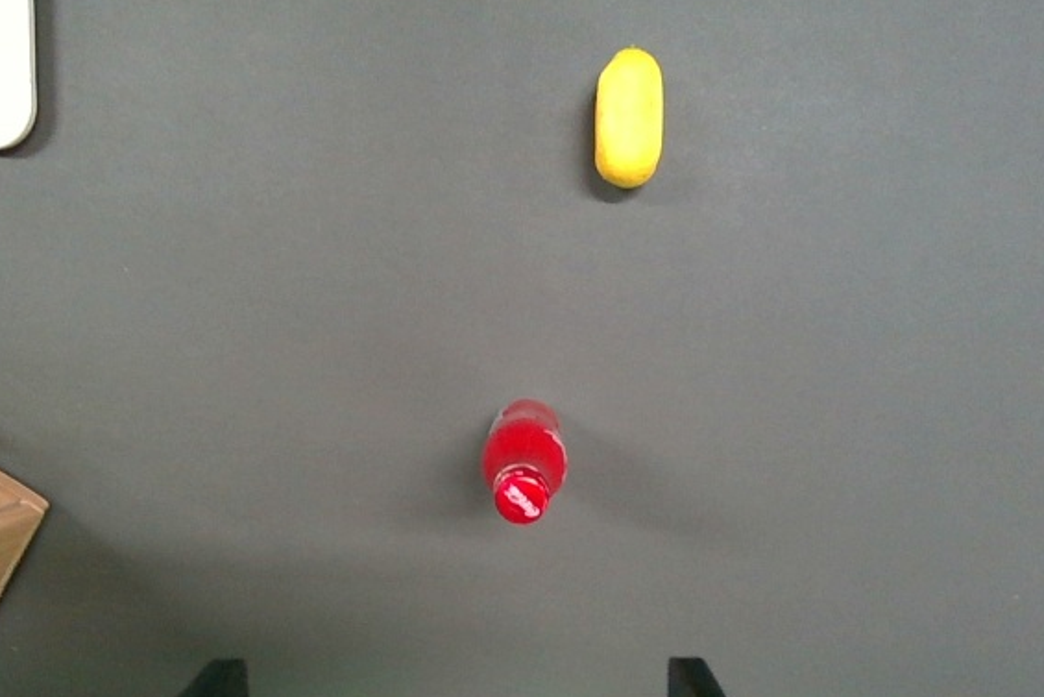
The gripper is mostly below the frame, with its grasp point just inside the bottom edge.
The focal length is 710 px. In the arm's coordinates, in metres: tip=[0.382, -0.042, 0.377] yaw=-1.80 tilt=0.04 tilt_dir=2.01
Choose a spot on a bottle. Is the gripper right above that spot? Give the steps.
Bottle: pixel (525, 459)
Spot straight below the gripper: (495, 450)
Gap right in the picture ≈ 0.017 m
Gap up in the picture ≈ -0.002 m
Picture right, in the arm's axes = (cos(yaw), sin(yaw)) = (cos(-1.80), sin(-1.80)) = (-0.227, -0.974)
Picture up, in the arm's axes = (-sin(yaw), cos(yaw)) = (0.974, -0.227)
Move = gap right × picture right + gap up × picture up = 0.017 × (-0.227, -0.974) + (-0.002) × (0.974, -0.227) = (-0.006, -0.016) m
Target = tip + move = (0.382, -0.042) + (-0.006, -0.016) = (0.376, -0.058) m
Length of the move = √((-0.006)² + (-0.016)²) = 0.017 m
Lined up (within 0.02 m)? 0.017 < 0.02, so yes
